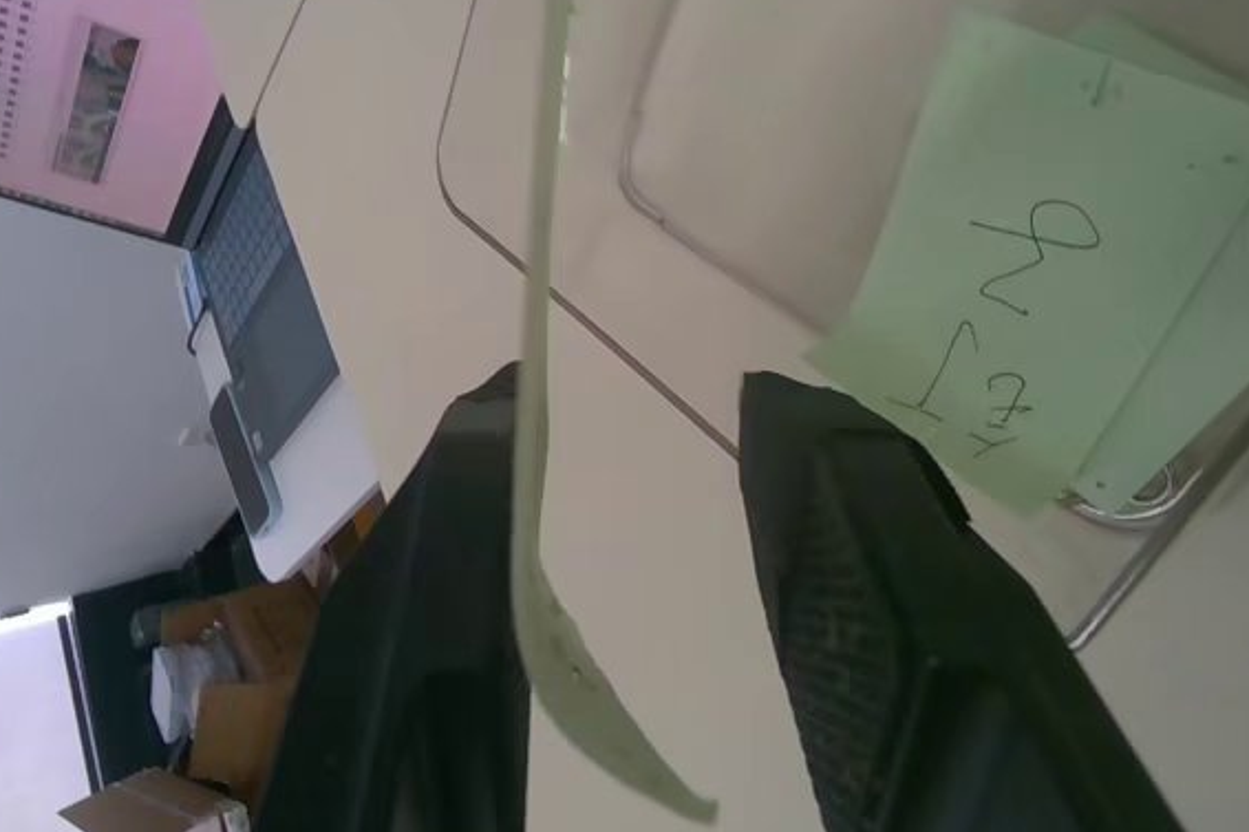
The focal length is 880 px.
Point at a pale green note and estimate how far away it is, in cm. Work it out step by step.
Location: (1075, 188)
Edges: (895, 202), (1171, 324)
Apparent size = √((1171 - 895)² + (324 - 202)²) = 302 px
Real size ≈ 4.9 cm
Distance = focal length · real size / apparent size = 880 · 4.9 / 302 = 14.3 cm
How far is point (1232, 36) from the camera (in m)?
0.130
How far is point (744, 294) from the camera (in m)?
0.209
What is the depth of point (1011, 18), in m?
0.155
